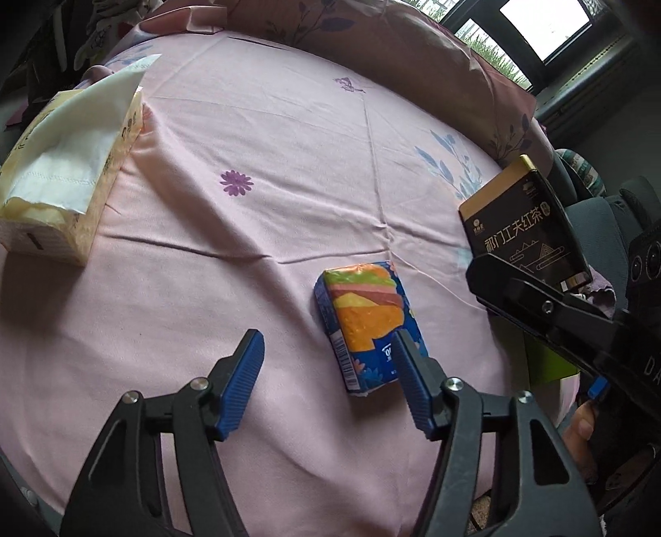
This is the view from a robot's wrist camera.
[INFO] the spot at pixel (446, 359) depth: 18.2 centimetres
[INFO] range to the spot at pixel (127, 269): 11.0 centimetres
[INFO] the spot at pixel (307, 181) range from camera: 19.7 centimetres
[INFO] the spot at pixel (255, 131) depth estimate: 19.4 centimetres
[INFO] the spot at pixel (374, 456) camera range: 12.4 centimetres
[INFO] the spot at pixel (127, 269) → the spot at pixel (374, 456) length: 18.4 centimetres
